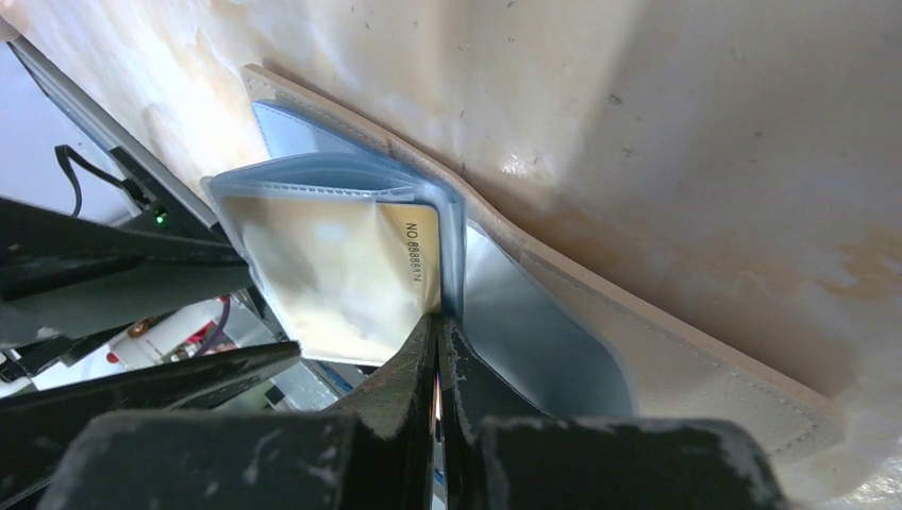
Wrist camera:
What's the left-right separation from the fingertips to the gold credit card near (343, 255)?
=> Left 25 millimeters.
